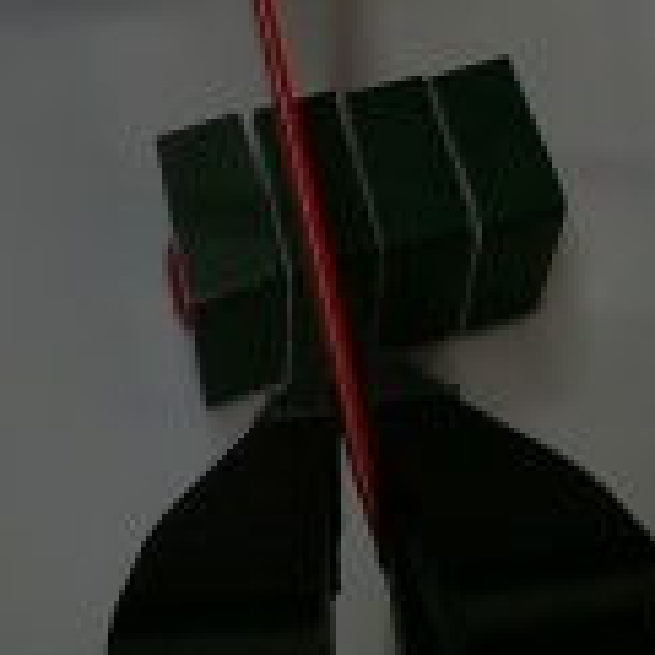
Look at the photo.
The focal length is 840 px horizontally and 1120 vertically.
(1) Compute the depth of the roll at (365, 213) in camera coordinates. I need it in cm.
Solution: about 16.9 centimetres
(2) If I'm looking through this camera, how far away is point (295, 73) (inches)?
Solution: about 9.3 inches
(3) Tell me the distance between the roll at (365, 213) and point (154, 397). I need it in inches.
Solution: about 2.5 inches
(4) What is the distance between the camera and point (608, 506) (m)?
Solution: about 0.083 metres
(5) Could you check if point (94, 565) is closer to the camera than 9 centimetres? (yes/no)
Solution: no
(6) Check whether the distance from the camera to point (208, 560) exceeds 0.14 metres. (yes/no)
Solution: no
